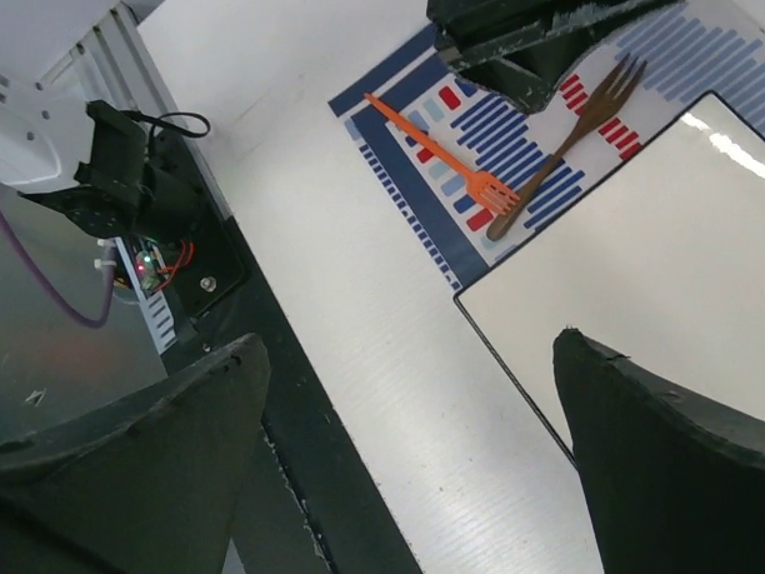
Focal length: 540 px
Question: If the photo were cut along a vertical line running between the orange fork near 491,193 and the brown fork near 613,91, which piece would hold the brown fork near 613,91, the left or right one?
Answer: right

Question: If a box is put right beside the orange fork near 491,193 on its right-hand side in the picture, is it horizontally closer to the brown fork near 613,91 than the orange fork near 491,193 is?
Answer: yes

